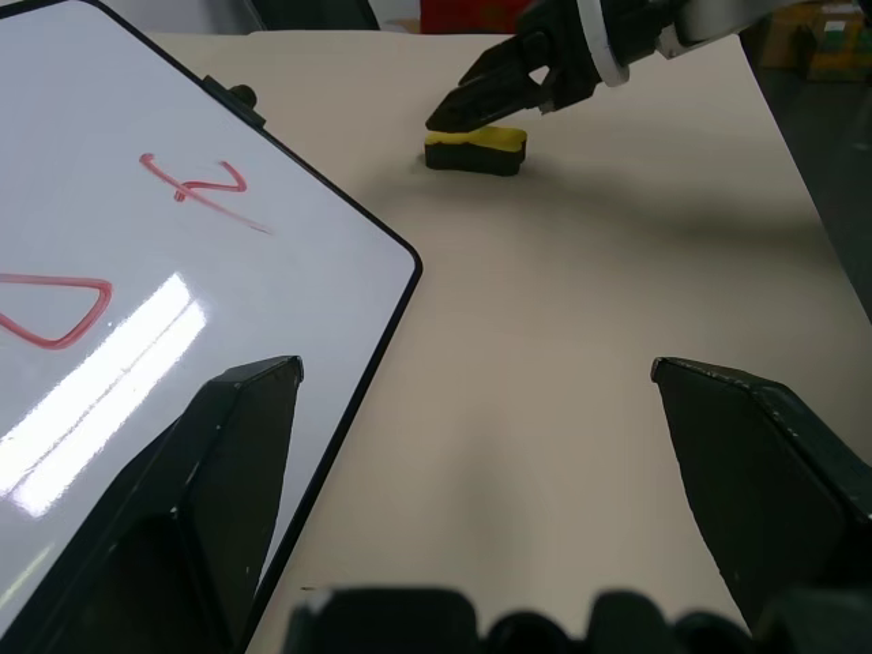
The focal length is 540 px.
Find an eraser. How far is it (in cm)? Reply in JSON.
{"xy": [476, 149], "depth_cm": 34.2}
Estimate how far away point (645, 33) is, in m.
0.256
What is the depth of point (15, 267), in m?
0.158
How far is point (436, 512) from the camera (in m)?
0.182
